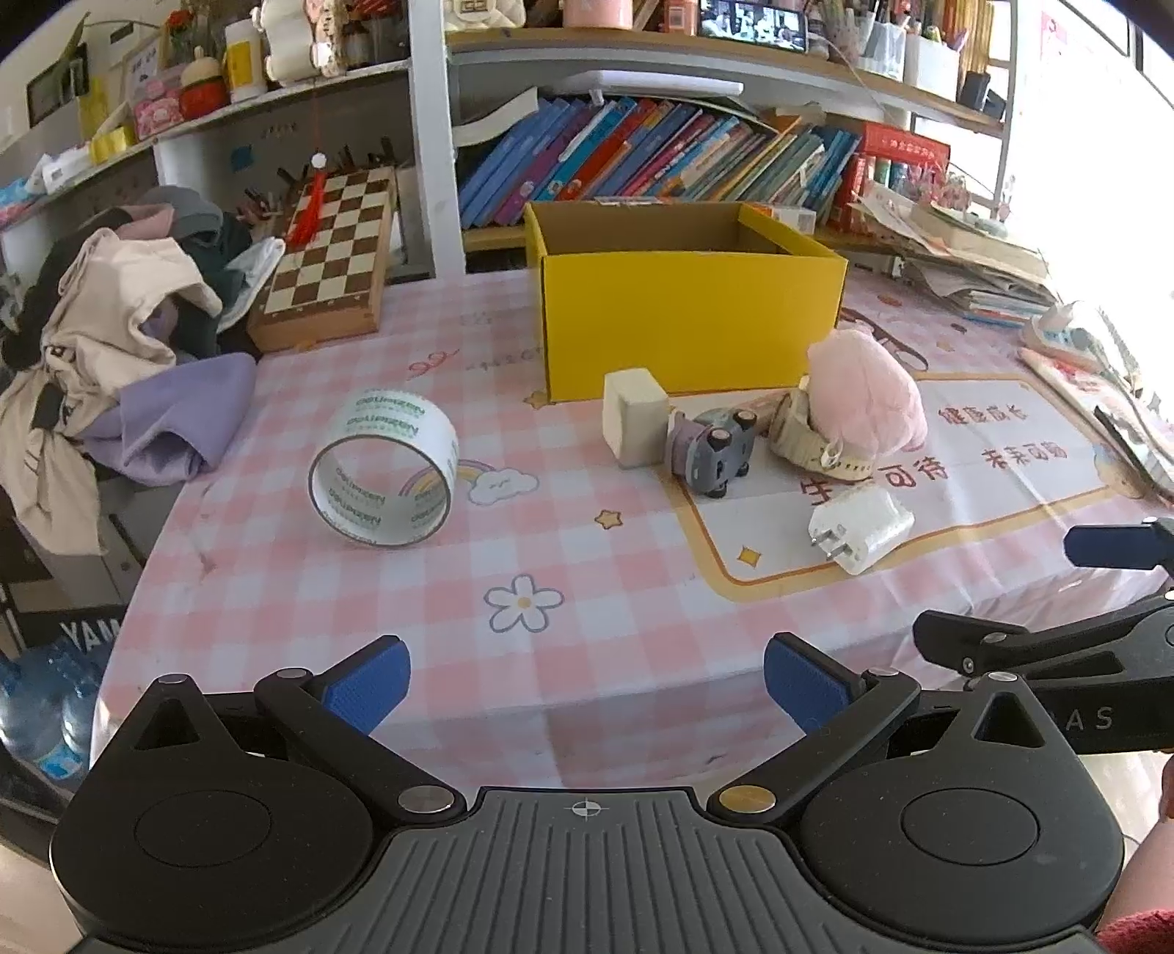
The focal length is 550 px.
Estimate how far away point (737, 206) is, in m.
0.516
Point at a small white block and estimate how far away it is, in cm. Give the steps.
Location: (633, 398)
Endpoints: (635, 368), (635, 466)
Size in the image = 466 − 368 = 98 px
Actual size ≈ 6.3 cm
Distance from the camera = focal length × actual size / size in the image = 550 × 6.3 / 98 = 35.4 cm
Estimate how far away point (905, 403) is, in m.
0.292
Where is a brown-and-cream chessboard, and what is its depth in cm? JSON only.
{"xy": [323, 293], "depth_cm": 49.3}
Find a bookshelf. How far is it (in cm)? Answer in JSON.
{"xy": [536, 44], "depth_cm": 51.6}
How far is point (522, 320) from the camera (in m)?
0.535
